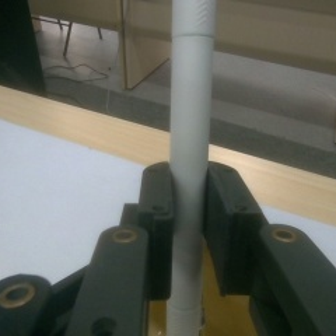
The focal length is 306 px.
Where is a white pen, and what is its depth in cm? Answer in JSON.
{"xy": [190, 105], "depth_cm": 8.4}
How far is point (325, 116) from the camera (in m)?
1.669
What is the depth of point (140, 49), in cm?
173.5
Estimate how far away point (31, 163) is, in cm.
34.7
